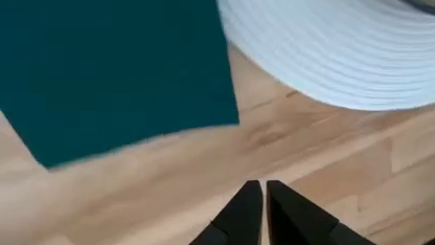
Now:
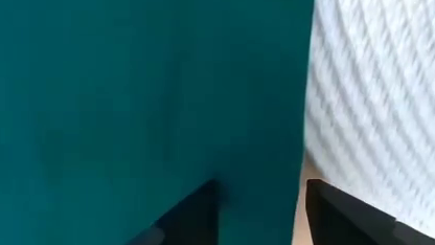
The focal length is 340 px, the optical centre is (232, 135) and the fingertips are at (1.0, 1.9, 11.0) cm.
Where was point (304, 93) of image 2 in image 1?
[217, 8]
